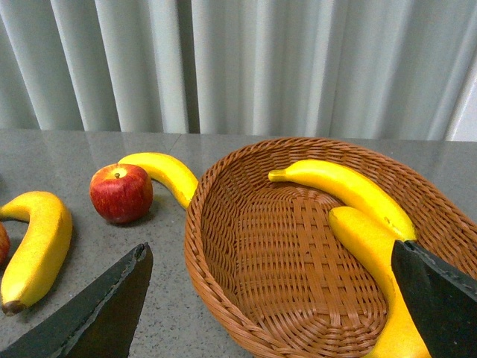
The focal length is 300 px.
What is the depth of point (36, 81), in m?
0.598
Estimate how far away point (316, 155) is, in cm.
42.7
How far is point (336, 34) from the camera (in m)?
0.553
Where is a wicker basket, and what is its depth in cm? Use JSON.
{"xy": [272, 272], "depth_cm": 29.0}
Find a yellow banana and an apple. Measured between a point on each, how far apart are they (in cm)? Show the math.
Yellow banana: at (353, 188), depth: about 35.8 cm
Apple: at (120, 186), depth: about 34.4 cm
Offset in the image plane: about 27.6 cm
Depth offset = 35.8 - 34.4 = 1.4 cm
Straight-line distance = sqrt(offset in the image plane^2 + depth offset^2) = sqrt(27.6^2 + 1.4^2) = 27.6 cm
